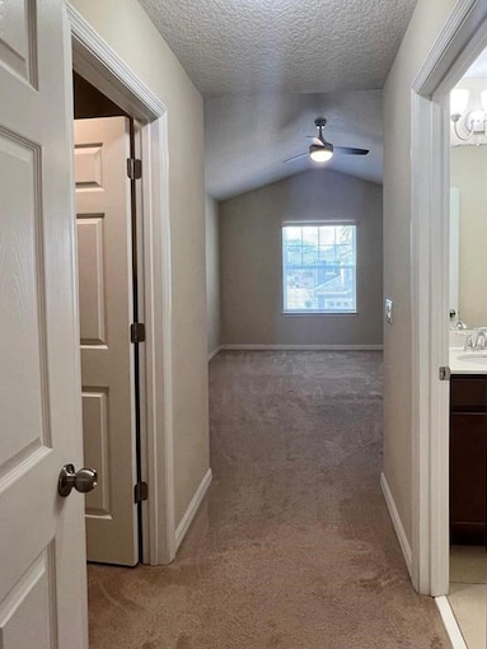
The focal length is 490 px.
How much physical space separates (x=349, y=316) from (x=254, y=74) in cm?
550

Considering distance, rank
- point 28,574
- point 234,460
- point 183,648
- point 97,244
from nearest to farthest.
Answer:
point 28,574
point 183,648
point 97,244
point 234,460

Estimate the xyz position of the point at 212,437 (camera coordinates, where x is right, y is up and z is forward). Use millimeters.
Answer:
(-230, -879, 3984)

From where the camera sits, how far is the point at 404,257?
2.17 m

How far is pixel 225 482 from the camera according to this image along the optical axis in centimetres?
315

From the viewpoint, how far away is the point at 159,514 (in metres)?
2.31

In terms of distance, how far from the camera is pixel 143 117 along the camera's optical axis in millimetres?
2030

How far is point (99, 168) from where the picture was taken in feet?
7.00

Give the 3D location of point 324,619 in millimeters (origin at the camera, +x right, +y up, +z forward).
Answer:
(320, -1121, 1950)

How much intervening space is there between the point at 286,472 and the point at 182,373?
1208mm

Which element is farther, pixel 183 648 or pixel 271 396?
pixel 271 396

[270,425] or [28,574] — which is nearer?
[28,574]

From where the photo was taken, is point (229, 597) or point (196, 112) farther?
point (196, 112)

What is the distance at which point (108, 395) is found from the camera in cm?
225

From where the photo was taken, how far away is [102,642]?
1.89 metres

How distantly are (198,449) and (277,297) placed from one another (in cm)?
513

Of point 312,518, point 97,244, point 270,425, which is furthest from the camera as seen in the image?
point 270,425

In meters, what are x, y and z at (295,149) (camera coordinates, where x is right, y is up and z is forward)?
(0.65, 2.16, 5.79)

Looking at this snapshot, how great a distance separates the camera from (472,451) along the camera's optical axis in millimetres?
2167

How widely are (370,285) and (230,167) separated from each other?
3119 mm

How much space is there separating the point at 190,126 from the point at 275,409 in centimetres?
285

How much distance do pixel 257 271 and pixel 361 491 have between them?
524 cm

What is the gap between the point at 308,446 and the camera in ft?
12.2
